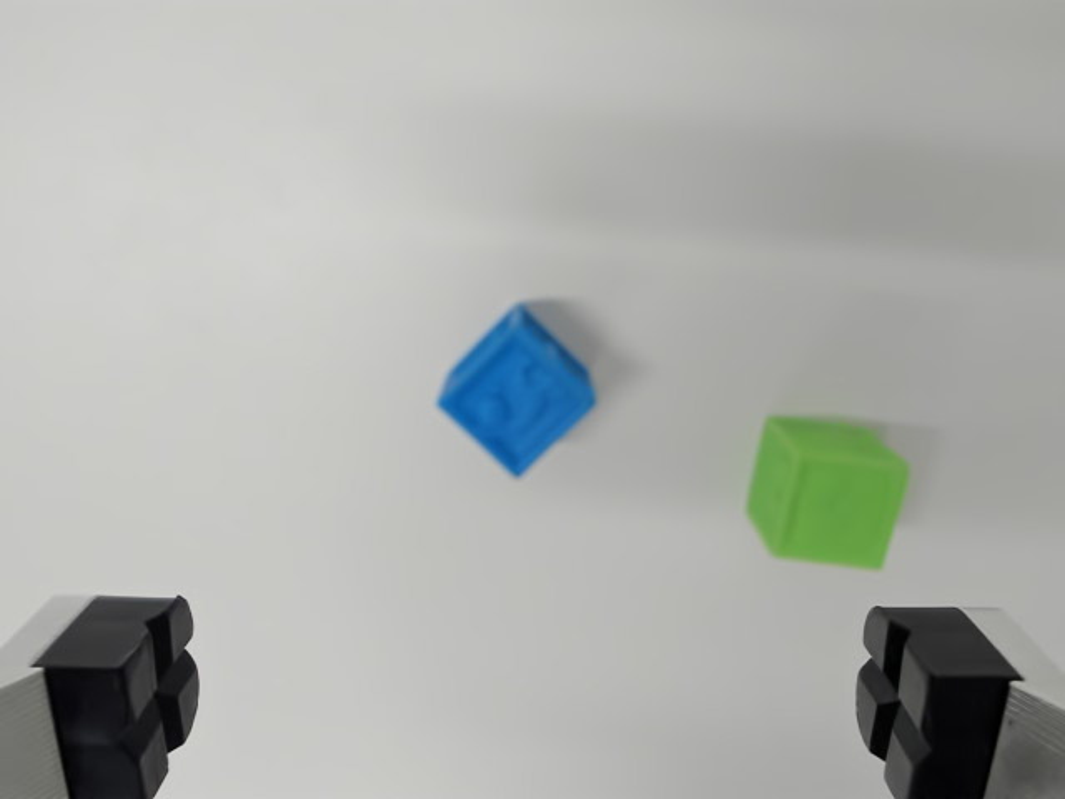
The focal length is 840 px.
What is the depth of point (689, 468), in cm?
45.1
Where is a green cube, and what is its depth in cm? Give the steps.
Location: (824, 493)
Endpoints: (750, 478), (903, 503)
Apparent size = √((903 − 750)² + (503 − 478)²) = 155 px
True size ≈ 7.6 cm
Distance = focal length × true size ÷ apparent size = 840 × 7.6 ÷ 155 = 41.2 cm
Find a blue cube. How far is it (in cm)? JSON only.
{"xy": [518, 390], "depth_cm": 39.0}
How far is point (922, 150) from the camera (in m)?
0.41
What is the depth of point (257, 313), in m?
0.43
